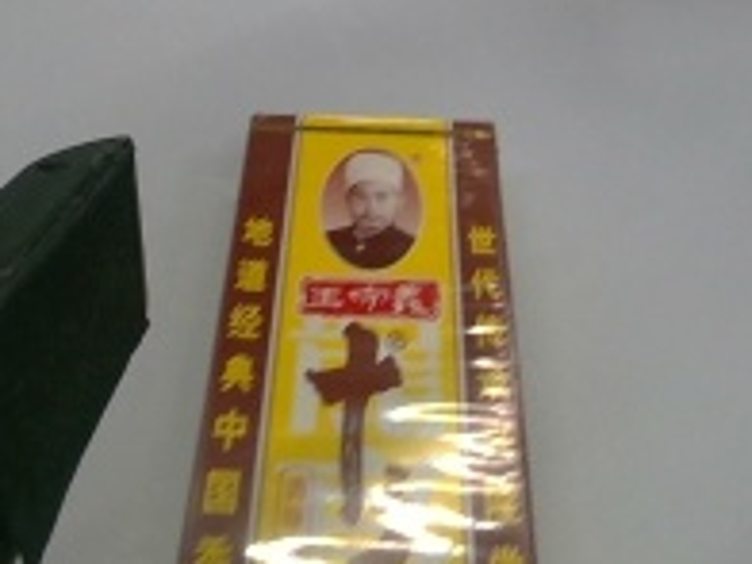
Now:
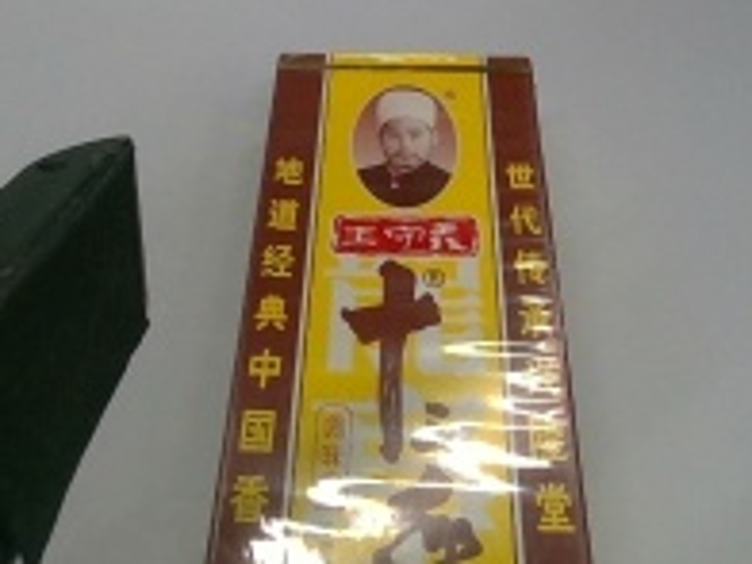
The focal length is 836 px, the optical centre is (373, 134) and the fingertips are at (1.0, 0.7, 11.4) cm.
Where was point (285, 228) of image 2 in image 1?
[253, 289]
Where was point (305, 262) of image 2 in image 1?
[271, 324]
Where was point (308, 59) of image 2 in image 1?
[279, 120]
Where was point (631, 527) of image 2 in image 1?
out of view
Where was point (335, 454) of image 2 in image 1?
[297, 516]
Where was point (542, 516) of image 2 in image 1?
out of view
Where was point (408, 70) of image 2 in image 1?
[376, 133]
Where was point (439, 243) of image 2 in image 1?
[402, 306]
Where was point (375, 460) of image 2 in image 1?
[335, 522]
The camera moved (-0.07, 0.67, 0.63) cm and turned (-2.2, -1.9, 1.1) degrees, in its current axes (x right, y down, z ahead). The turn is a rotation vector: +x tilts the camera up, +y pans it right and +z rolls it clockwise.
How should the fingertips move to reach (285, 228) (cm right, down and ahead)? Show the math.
Match in image 1: (253, 289)
Lens distortion: small
Corrected for the turn = (253, 289) rotated by (2.2, 1.9, -1.1) degrees = (284, 257)
Disparity in y = 257 - 228 = 29 px
Pixels from centre = 257 - 134 = 123 px
Depth = (focal length * move down - pixels from centre * move ahead) / disparity = (836 * 0.67 - 123 * 0.63) / 29 = (560.12 - 77.49) / 29 = 482.63 / 29 = 16.6 cm
Right of the camera = (x - centre x) * depth / focal length = (285 - 373) * 16.6 / 836 = -1.7 cm
Down from the camera = (y - centre y) * depth / focal length = (228 - 134) * 16.6 / 836 = 1.9 cm
Offset = (right, down, depth) - fingertips = (-1.7, 1.9, 16.6) - (1.0, 0.7, 11.4) = (-2.7, 1.2, 5.2) cm
Between the fingers? no
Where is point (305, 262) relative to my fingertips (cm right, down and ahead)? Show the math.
Match in image 1: (271, 324)
Lens distortion: small
Corrected for the turn = (271, 324) rotated by (2.2, 1.9, -1.1) degrees = (303, 292)
Disparity in y = 292 - 262 = 30 px
Pixels from centre = 292 - 134 = 158 px
Depth = (focal length * move down - pixels from centre * move ahead) / disparity = (836 * 0.67 - 158 * 0.63) / 30 = (560.12 - 99.54) / 30 = 460.58 / 30 = 15.4 cm
Right of the camera = (x - centre x) * depth / focal length = (305 - 373) * 15.4 / 836 = -1.3 cm
Down from the camera = (y - centre y) * depth / focal length = (262 - 134) * 15.4 / 836 = 2.4 cm
Offset = (right, down, depth) - fingertips = (-1.3, 2.4, 15.4) - (1.0, 0.7, 11.4) = (-2.3, 1.7, 4.0) cm
Between the fingers? no
